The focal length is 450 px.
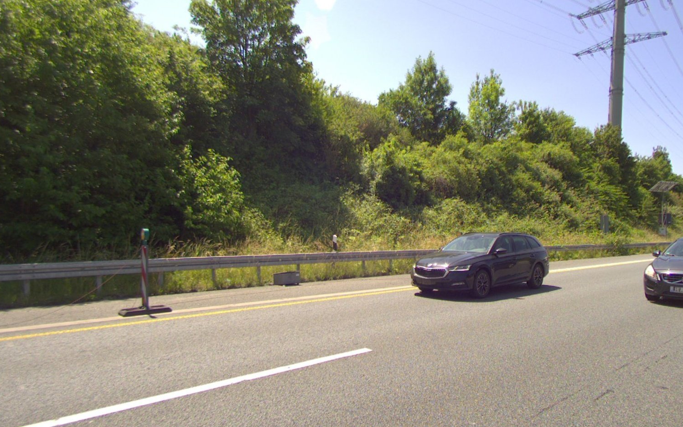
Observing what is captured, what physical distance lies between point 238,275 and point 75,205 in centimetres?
439

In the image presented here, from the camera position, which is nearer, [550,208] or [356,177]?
[356,177]

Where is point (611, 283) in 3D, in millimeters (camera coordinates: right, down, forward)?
(7775, 1931, 12506)

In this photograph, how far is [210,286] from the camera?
1194 centimetres

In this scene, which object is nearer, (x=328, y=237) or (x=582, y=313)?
(x=582, y=313)

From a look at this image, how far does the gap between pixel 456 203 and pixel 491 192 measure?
5.93 metres

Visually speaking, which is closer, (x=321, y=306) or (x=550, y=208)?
(x=321, y=306)

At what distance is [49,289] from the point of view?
10.2 metres

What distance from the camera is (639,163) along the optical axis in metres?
58.0

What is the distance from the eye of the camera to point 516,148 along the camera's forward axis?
4187cm

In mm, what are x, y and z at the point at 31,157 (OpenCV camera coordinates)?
(-7359, -1283, 11346)

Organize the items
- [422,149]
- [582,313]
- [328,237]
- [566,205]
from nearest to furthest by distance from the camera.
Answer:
[582,313] → [328,237] → [422,149] → [566,205]

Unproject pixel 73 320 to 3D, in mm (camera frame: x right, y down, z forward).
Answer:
(-4343, 1688, 7598)

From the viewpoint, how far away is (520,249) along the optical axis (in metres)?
11.2

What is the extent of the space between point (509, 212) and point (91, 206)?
25.0m

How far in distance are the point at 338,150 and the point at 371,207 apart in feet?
13.1

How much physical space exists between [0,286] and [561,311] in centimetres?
1125

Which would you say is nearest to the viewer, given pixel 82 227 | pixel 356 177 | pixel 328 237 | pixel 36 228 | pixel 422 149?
pixel 36 228

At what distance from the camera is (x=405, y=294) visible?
10.3m

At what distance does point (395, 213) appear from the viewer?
2207 cm

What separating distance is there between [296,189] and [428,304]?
12.5 m

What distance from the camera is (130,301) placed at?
9438 millimetres

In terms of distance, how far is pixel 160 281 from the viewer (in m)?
11.4
